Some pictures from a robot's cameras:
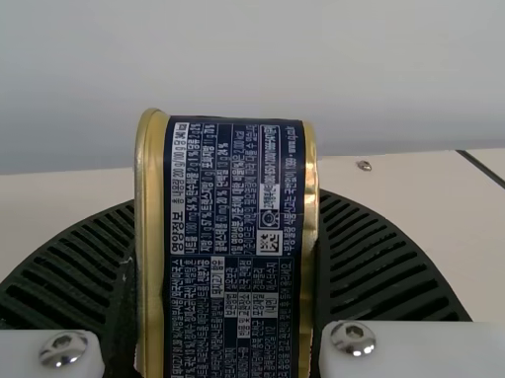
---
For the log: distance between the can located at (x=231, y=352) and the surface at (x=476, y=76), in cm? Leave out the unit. 46.7
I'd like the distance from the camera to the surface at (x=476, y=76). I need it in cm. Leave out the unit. 44.3
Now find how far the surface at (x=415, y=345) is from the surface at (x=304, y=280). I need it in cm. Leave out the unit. 3.9
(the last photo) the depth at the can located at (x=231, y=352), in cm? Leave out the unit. 10.1
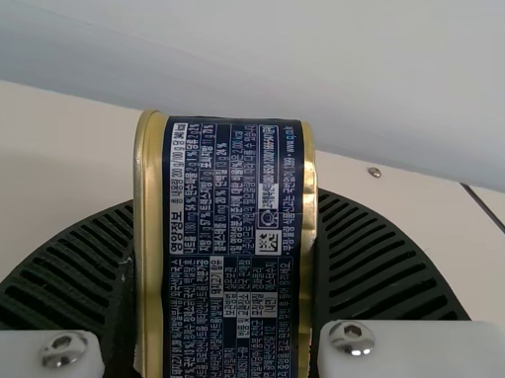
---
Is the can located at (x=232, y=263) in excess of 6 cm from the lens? Yes.
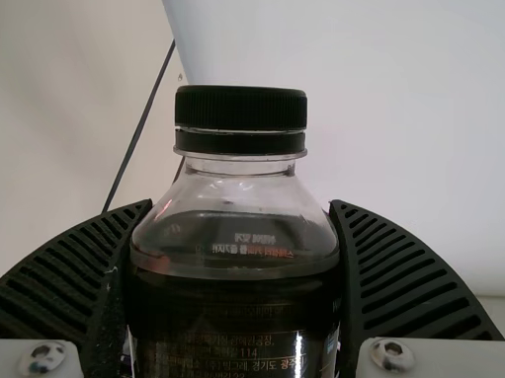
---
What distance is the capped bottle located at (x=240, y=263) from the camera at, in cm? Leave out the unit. 8.8
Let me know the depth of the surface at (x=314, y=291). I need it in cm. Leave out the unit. 9.1
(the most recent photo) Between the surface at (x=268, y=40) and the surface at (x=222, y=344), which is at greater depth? surface at (x=268, y=40)
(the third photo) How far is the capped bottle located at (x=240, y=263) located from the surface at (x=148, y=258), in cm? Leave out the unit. 2.3
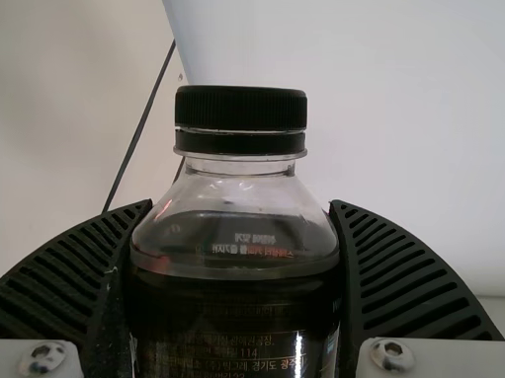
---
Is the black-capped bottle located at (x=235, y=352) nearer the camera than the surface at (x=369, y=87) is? Yes.
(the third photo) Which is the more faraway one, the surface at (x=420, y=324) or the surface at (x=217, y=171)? surface at (x=217, y=171)
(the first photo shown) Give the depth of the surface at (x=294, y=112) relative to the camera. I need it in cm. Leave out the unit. 38.4
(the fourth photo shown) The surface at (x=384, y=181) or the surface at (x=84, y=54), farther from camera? surface at (x=384, y=181)
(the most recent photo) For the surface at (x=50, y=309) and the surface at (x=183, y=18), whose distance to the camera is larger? surface at (x=183, y=18)
